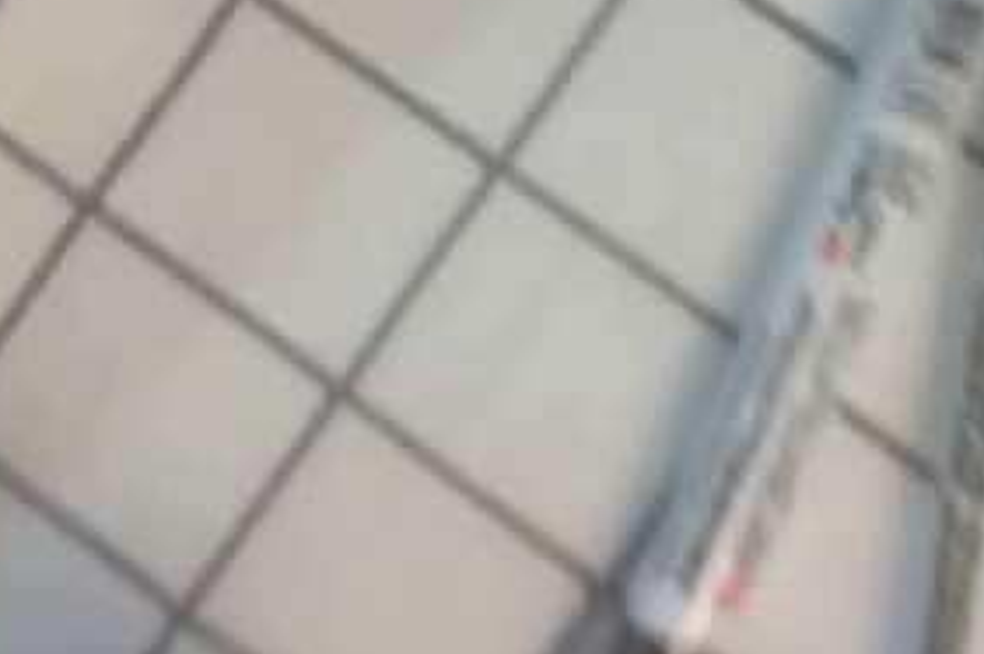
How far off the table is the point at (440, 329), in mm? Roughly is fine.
0 millimeters.
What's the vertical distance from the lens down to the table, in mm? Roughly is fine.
287 millimeters.
